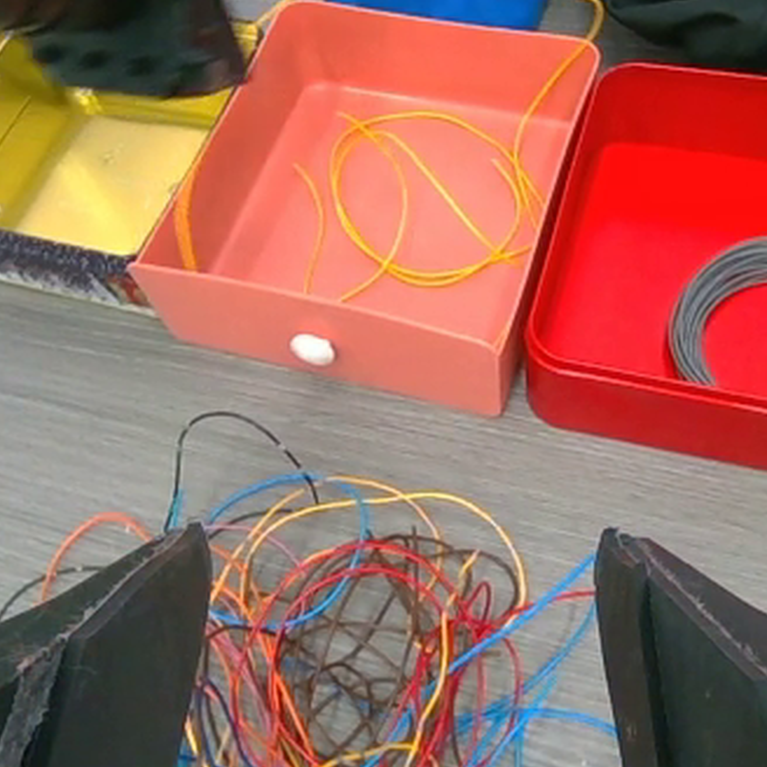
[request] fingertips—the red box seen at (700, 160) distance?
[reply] about 42.4 centimeters
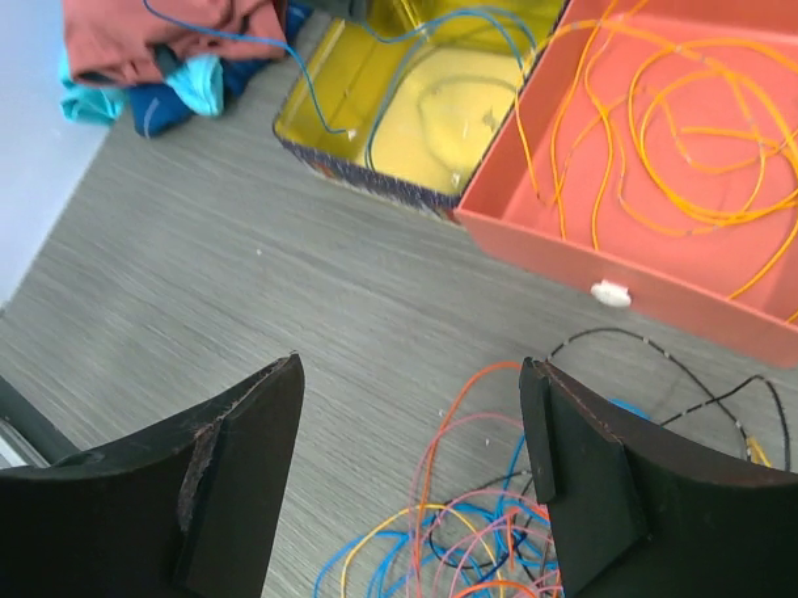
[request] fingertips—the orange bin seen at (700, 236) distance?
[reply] about 22.9 centimeters
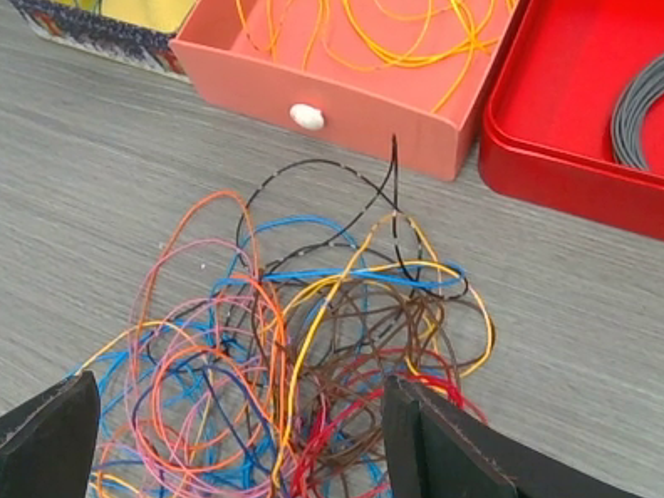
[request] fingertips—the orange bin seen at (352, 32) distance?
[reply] about 36.7 centimeters
